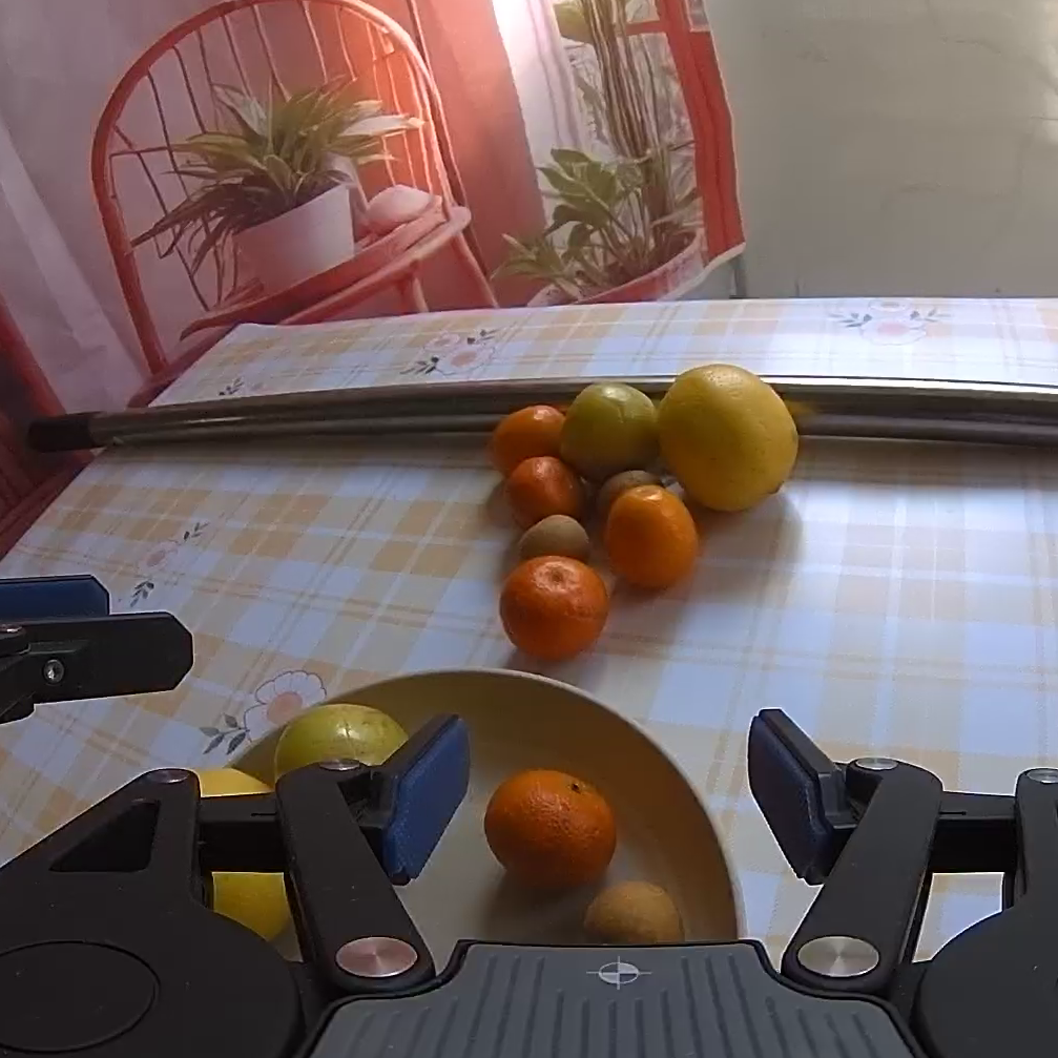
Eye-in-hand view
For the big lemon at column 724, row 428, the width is 5.3 centimetres.
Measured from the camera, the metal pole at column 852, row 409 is 33.3 centimetres away.
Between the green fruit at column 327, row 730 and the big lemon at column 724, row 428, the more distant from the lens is the big lemon.
